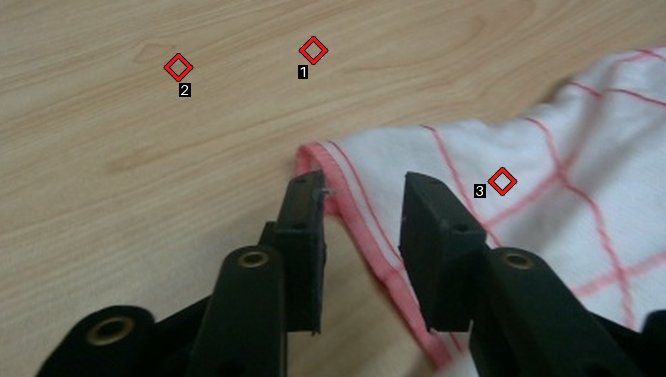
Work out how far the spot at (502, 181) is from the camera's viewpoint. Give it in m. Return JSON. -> {"answer_m": 0.153}
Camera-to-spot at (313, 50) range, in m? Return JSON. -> {"answer_m": 0.191}
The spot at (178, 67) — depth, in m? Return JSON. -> {"answer_m": 0.178}
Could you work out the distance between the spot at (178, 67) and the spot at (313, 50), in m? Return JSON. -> {"answer_m": 0.069}
